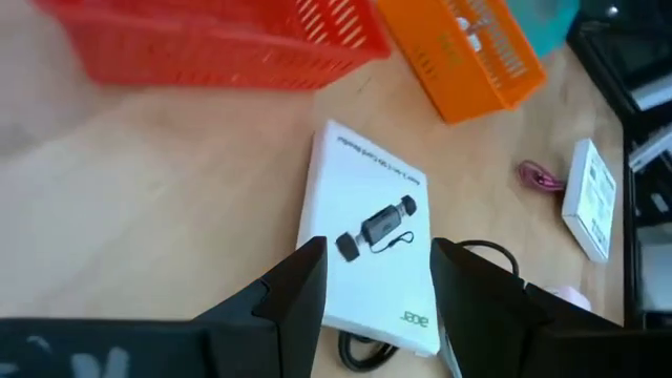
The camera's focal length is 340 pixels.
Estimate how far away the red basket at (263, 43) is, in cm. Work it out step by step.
True size ~ 14.1 cm
Opposite edges: (74, 44), (386, 44)
Apparent size = 386 - 74 = 312 px
Depth = focal length * true size / apparent size = 340 * 14.1 / 312 = 15.4 cm
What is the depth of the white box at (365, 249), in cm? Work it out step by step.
True size ~ 11.5 cm
Opposite edges: (356, 133), (372, 339)
Apparent size = sqrt((372 - 356)**2 + (339 - 133)**2) = 207 px
Depth = focal length * true size / apparent size = 340 * 11.5 / 207 = 18.9 cm
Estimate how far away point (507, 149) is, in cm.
35.0
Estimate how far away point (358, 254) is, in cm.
16.3
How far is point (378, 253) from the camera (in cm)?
17.1
